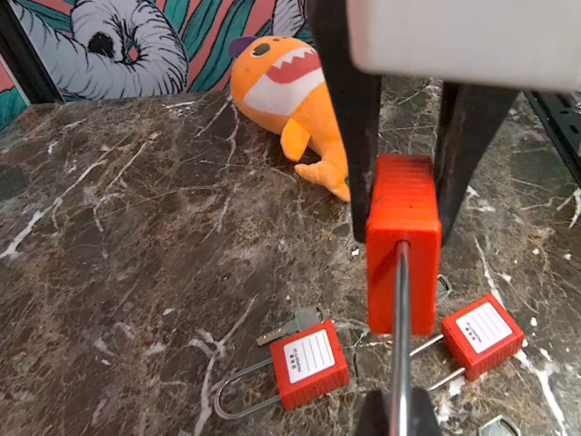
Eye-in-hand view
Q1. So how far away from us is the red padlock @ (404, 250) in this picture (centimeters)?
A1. The camera is 10.8 centimeters from the red padlock @ (404, 250).

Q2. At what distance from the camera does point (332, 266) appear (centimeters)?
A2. 37.9 centimeters from the camera.

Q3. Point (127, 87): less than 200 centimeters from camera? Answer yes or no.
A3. Yes.

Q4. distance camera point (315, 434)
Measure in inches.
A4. Maybe 11.4 inches.

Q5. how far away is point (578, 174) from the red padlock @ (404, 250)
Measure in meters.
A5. Straight line: 0.383 meters.

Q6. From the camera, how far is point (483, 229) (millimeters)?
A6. Somewhere near 365 millimeters.

